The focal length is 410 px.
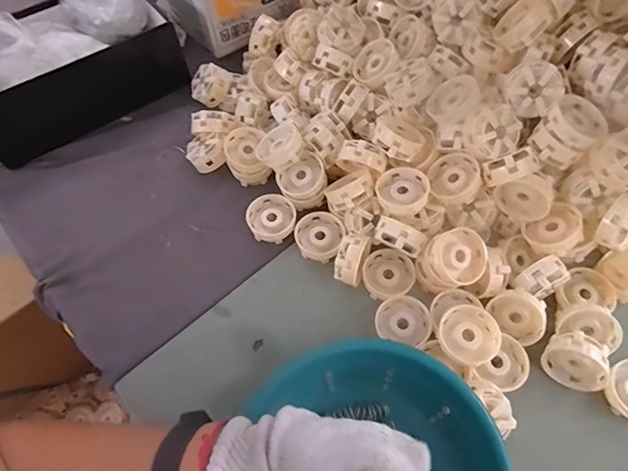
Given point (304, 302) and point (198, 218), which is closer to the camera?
point (304, 302)

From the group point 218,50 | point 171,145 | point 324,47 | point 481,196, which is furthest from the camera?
point 218,50

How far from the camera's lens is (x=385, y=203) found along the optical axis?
1.723 ft

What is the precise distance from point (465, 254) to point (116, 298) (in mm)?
458

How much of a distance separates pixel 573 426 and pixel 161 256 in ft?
1.90

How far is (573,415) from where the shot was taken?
49.0cm

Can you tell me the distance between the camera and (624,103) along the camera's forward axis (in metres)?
0.47

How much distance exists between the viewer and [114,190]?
64.1cm

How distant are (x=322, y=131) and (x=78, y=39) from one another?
0.40 meters

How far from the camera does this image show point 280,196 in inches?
23.53

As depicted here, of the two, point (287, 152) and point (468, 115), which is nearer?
point (468, 115)

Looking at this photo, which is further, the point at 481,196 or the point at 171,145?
the point at 171,145

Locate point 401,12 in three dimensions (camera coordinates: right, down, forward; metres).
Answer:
(0.130, -0.332, 0.606)

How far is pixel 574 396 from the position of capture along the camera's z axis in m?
0.50

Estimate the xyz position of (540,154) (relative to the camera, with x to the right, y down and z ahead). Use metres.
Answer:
(0.280, -0.101, 0.492)

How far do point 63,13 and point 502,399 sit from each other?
89.5 centimetres

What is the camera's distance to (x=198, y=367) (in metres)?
0.52

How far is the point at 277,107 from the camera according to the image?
636 millimetres

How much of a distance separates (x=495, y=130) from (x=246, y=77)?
429mm

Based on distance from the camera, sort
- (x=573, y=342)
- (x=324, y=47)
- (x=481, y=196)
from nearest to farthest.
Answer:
(x=573, y=342) → (x=481, y=196) → (x=324, y=47)

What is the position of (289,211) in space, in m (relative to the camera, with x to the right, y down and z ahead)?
(-0.035, -0.036, 0.600)

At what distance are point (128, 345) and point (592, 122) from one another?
648mm

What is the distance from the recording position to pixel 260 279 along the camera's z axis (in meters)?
0.57
